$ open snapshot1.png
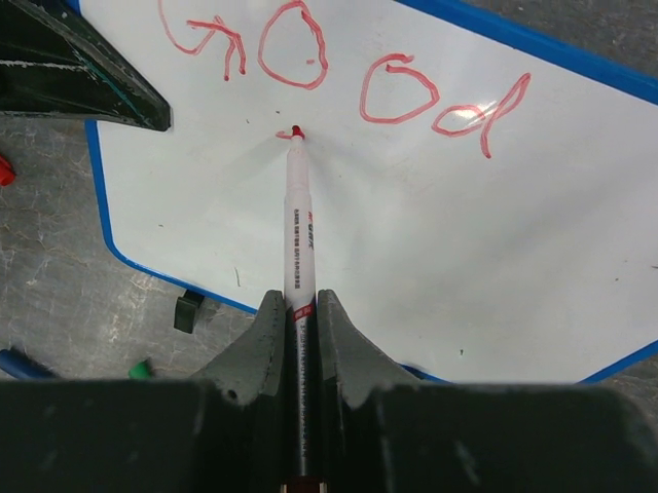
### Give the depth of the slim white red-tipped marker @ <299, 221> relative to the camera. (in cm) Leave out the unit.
15.1

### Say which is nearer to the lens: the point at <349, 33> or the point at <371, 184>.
point at <349, 33>

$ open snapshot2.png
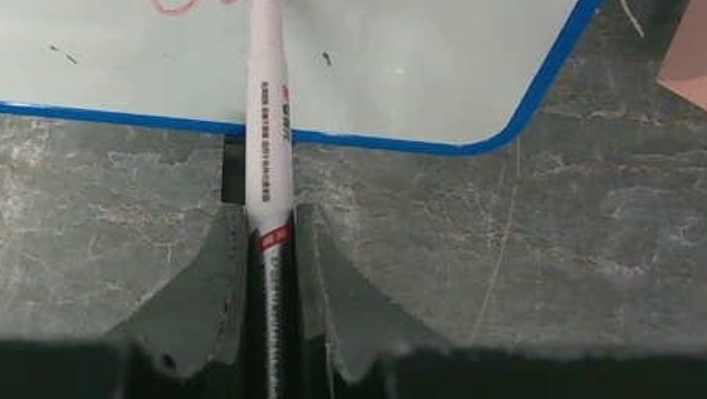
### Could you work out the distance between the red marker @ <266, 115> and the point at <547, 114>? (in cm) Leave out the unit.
15.8

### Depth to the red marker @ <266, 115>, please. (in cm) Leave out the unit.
14.7

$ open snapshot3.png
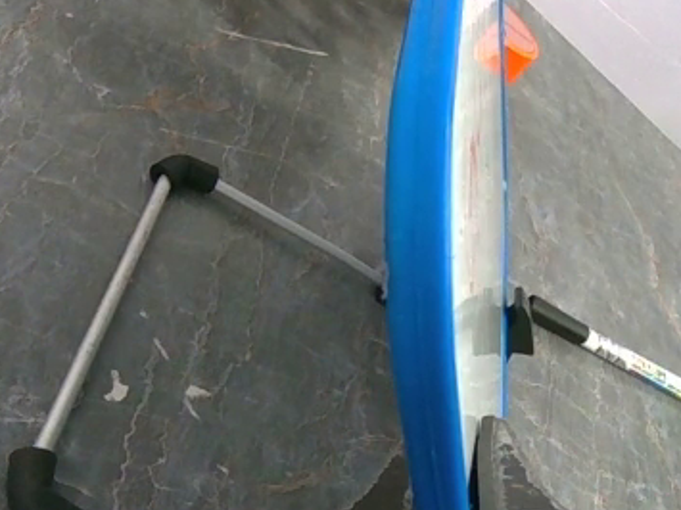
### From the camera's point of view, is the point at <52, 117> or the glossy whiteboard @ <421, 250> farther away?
point at <52, 117>

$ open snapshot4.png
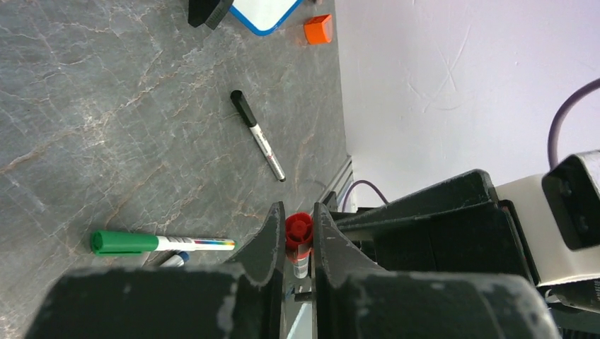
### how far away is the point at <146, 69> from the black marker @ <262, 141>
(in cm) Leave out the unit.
15.4

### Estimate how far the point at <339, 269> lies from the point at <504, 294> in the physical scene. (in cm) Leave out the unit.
4.3

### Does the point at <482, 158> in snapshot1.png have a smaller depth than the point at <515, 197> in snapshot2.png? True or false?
true

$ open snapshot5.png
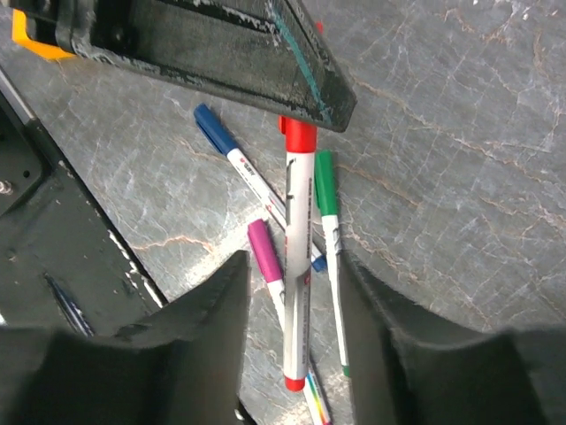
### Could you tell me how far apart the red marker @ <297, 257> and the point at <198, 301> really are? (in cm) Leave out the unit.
5.3

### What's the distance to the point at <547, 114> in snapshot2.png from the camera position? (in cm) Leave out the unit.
27.2

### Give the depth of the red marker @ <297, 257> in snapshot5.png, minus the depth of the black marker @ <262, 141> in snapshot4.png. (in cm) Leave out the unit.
-20.4

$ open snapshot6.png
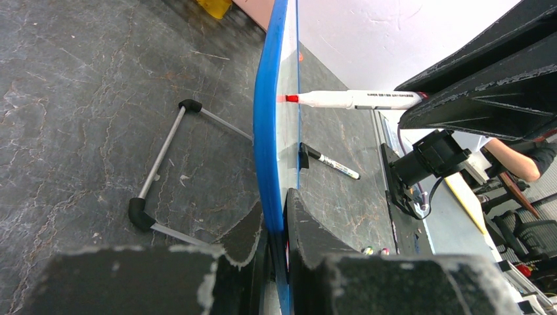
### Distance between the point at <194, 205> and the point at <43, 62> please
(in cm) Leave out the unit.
16.6

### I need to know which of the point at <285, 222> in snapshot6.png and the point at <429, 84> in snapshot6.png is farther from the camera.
point at <429, 84> in snapshot6.png

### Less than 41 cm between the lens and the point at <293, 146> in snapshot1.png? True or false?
true

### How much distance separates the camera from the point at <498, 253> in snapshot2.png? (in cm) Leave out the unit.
27.8

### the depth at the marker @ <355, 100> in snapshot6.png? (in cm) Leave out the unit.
14.6

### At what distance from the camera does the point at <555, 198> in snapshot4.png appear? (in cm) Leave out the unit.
16.0

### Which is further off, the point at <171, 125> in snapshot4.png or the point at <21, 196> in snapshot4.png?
point at <171, 125> in snapshot4.png

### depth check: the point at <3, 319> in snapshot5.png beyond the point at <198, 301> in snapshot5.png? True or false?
true

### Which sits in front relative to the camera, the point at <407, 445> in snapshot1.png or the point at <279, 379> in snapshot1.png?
point at <407, 445> in snapshot1.png

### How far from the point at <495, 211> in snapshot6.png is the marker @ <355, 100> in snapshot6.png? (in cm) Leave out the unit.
338.9

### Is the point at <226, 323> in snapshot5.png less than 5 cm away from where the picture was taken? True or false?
false

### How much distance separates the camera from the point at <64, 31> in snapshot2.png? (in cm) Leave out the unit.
19.3

